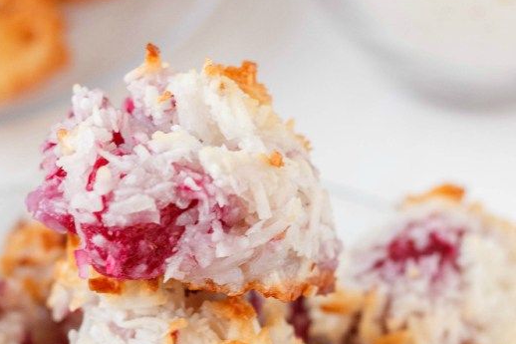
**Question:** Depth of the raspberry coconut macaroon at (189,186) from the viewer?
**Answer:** Roughly 29.2 cm

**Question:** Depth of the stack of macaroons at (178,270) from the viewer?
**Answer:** Roughly 29.9 cm

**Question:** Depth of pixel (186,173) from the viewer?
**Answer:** Roughly 29.3 cm

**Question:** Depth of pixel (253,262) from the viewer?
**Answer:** Roughly 30.2 cm

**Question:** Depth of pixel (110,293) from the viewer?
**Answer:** Roughly 31.1 cm

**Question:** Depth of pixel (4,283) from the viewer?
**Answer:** Roughly 37.0 cm

